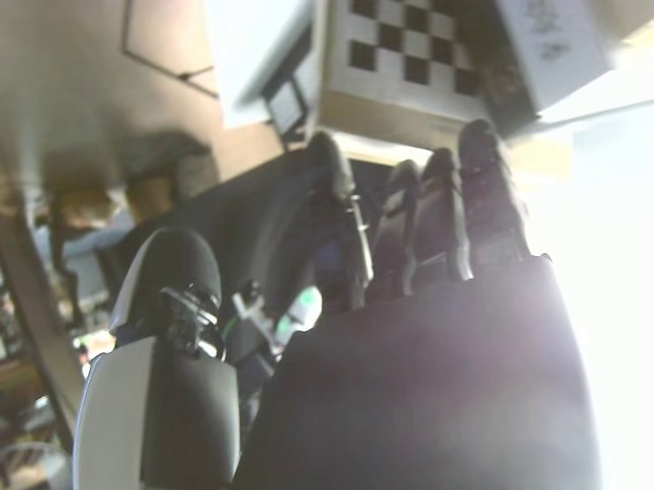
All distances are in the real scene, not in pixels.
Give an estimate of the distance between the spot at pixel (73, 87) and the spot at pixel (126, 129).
roughly 14.9 inches

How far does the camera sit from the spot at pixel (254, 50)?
roughly 17.1 inches

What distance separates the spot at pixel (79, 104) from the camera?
roughly 47.8 inches

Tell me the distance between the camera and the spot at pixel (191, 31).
roughly 44.2 inches

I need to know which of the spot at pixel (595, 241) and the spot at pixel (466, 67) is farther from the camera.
the spot at pixel (595, 241)

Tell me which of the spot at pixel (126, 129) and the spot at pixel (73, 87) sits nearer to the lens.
the spot at pixel (73, 87)

